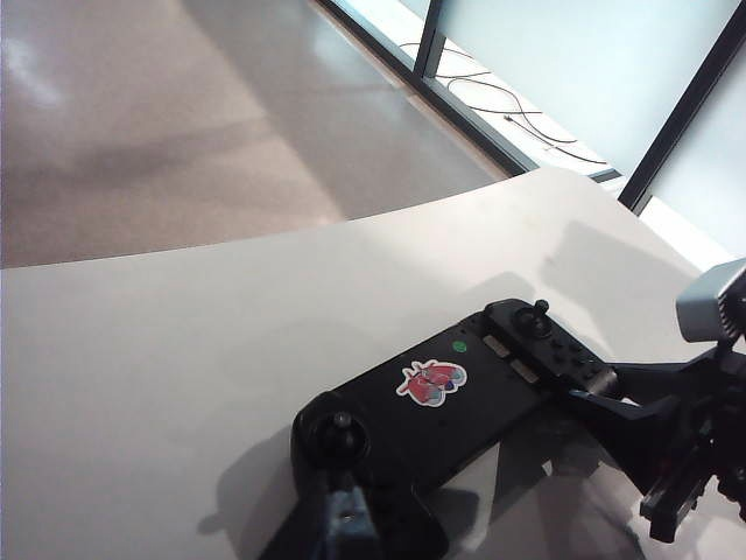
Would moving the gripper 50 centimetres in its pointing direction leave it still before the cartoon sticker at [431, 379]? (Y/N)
N
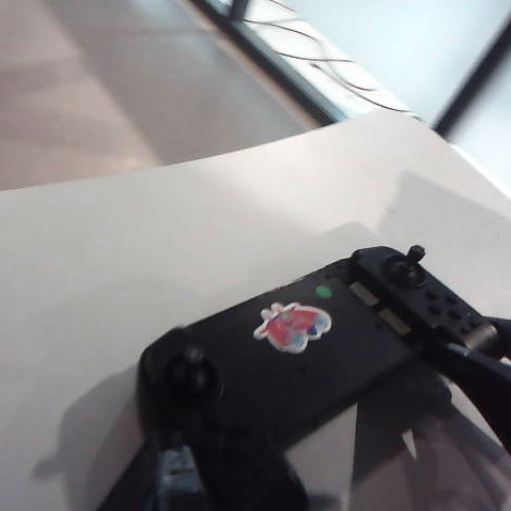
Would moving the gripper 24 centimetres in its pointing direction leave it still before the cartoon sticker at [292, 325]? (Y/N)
N
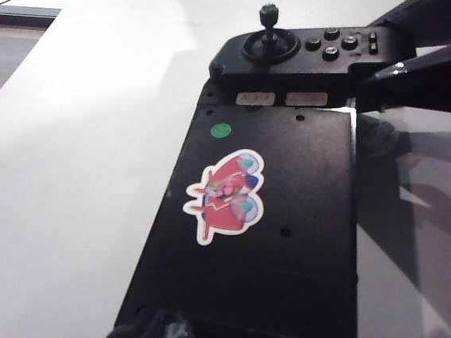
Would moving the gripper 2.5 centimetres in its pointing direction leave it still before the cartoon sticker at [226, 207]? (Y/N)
Y
